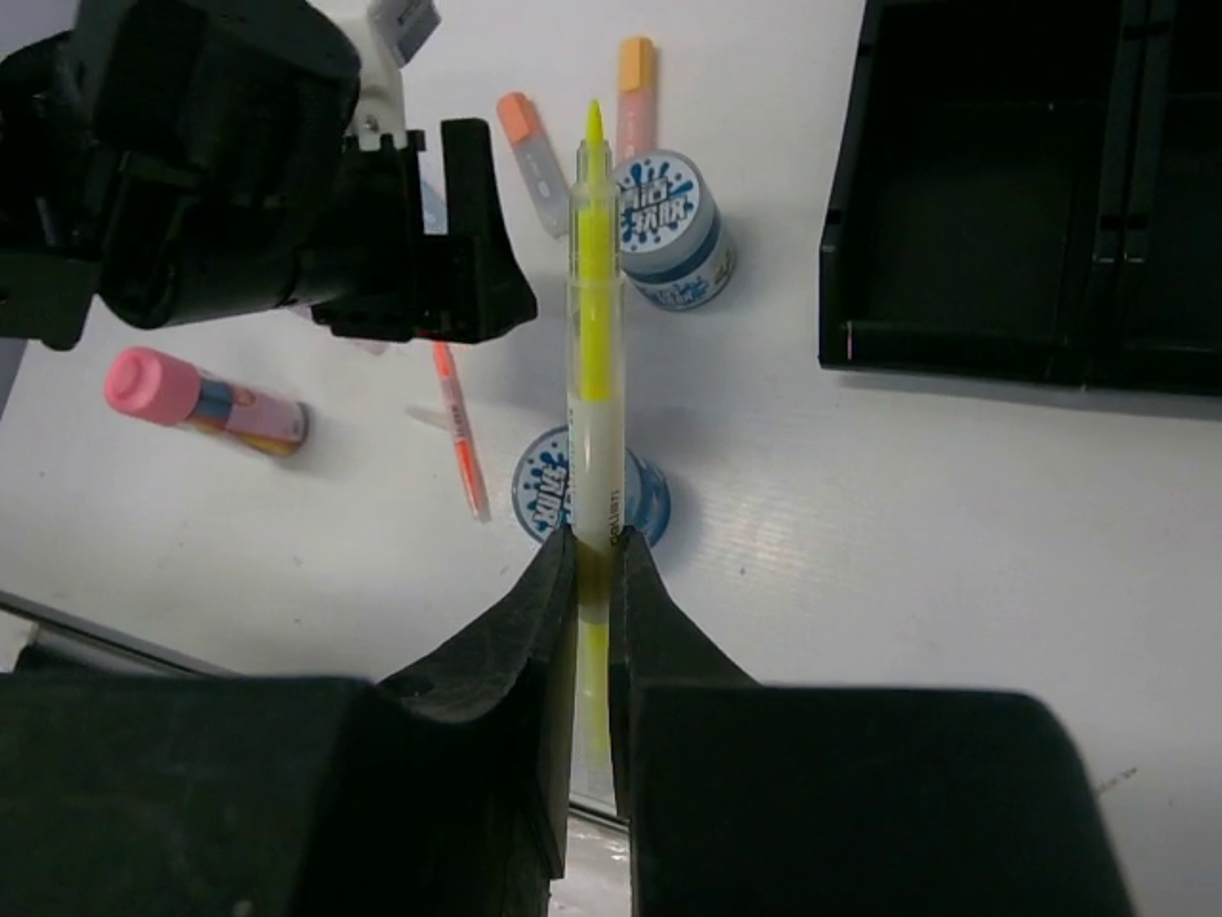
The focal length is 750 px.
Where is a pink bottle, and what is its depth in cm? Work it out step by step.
Location: (155, 386)
Edges: (109, 371), (304, 437)
Apparent size = sqrt((304 - 109)**2 + (437 - 371)**2) = 206 px
Actual size ~ 12.7 cm
Depth = focal length * actual size / apparent size = 750 * 12.7 / 206 = 46.2 cm
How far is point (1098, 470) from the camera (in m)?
0.354
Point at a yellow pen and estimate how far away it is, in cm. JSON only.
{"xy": [596, 287], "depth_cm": 11.8}
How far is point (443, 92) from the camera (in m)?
0.562
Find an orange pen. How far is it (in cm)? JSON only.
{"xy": [455, 409], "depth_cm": 48.7}
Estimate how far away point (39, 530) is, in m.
0.617
